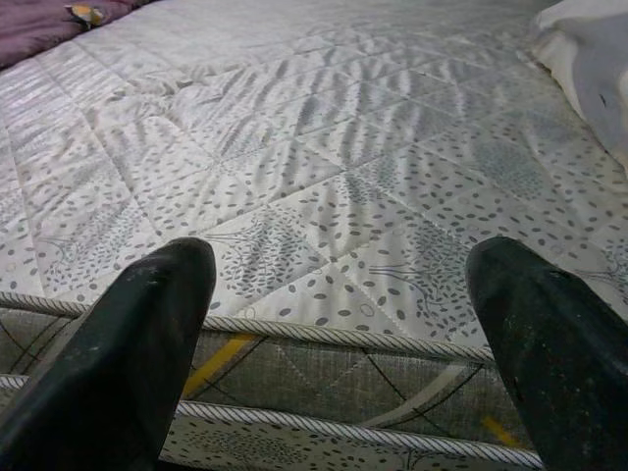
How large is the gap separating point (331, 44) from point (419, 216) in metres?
0.555

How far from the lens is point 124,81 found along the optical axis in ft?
2.265

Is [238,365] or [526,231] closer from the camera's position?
[238,365]

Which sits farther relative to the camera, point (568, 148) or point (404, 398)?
point (568, 148)

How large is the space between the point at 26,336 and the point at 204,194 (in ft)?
0.616

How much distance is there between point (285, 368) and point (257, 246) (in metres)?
0.109

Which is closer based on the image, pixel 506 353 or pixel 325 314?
pixel 506 353

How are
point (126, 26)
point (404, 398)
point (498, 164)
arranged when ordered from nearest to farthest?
point (404, 398), point (498, 164), point (126, 26)

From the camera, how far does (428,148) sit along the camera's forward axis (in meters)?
0.453

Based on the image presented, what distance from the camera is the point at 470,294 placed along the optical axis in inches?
3.96

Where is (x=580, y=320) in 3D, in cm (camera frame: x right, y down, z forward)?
(4.2, 1.3, 6.3)

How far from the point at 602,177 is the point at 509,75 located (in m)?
0.287

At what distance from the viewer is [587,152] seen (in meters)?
0.443

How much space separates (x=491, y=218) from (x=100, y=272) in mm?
337

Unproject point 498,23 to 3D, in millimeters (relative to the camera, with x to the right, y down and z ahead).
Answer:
(387, -449, 841)

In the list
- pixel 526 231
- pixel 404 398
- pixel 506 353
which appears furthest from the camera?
pixel 526 231

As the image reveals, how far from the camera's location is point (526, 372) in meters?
0.074

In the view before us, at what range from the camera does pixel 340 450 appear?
1.017 feet

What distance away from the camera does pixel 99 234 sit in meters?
0.367

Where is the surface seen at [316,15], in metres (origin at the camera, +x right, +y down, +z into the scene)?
(0.002, -0.541, 0.979)

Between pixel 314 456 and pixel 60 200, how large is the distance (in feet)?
1.154

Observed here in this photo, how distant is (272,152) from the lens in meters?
0.461

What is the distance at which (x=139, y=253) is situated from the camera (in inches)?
13.51
